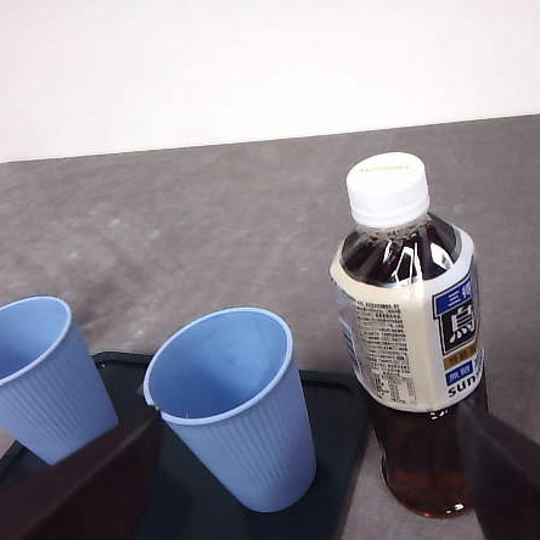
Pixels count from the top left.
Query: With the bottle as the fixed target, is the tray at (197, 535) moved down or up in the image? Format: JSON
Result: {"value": "up"}
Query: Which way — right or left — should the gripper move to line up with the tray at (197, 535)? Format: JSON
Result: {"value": "left"}
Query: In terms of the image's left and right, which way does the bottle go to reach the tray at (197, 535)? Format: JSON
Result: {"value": "left"}
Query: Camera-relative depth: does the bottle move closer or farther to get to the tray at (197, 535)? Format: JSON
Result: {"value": "farther"}
